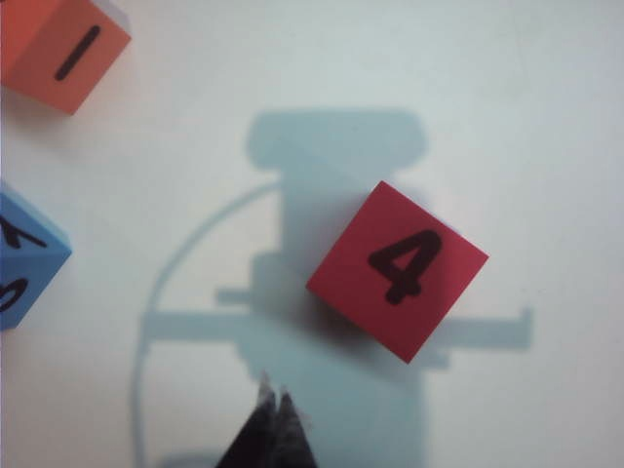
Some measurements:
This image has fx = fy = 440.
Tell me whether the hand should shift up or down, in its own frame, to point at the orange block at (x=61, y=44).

Up

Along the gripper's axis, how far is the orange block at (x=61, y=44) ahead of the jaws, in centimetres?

About 14.2 centimetres

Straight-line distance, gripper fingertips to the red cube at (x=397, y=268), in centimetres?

About 8.6 centimetres

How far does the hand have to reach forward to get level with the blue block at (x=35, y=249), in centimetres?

About 10.7 centimetres

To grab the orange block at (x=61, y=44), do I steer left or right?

Left

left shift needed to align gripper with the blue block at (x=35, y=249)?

Yes

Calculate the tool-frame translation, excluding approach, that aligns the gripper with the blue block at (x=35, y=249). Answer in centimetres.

12.4 centimetres to the left, 3.3 centimetres down

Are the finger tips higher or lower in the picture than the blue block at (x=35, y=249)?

Lower

